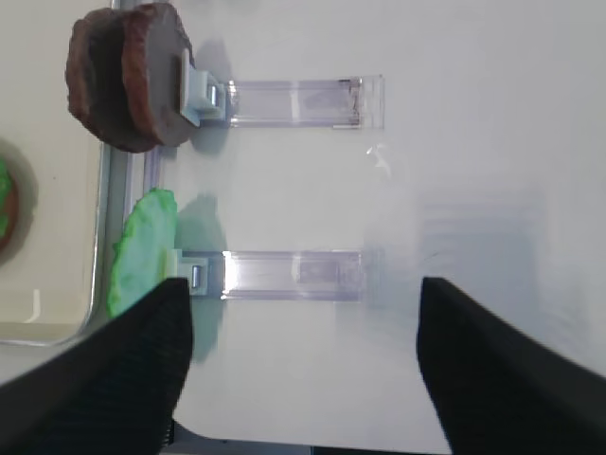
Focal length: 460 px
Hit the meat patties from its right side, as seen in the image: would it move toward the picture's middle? no
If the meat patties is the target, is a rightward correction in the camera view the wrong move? yes
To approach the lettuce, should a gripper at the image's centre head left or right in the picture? left
